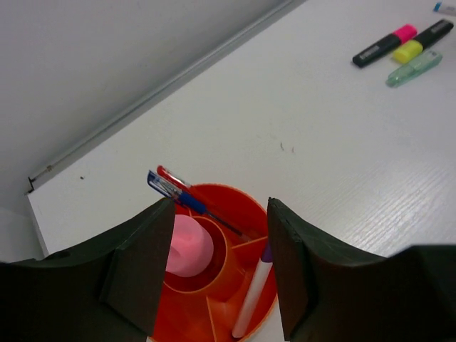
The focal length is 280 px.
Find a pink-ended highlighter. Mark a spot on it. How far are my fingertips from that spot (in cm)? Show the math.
Where the fingertips would meet: at (218, 206), depth: about 14.9 cm
Pink-ended highlighter: at (401, 35), depth: about 43.0 cm
Ahead = object depth - fingertip depth = 43.0 - 14.9 = 28.1 cm
Right of the fingertips: about 27.2 cm
Down from the fingertips: about -22.9 cm
Distance = sqrt(ahead^2 + right^2 + down^2) = sqrt(28.1^2 + 27.2^2 + (-22.9)^2) = 45.3 cm
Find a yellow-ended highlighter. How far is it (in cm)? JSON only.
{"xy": [404, 53], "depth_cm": 41.3}
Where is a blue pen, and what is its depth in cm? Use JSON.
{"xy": [155, 182], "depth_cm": 25.7}
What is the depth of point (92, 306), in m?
0.065
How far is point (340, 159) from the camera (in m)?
0.370
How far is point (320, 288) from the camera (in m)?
0.063
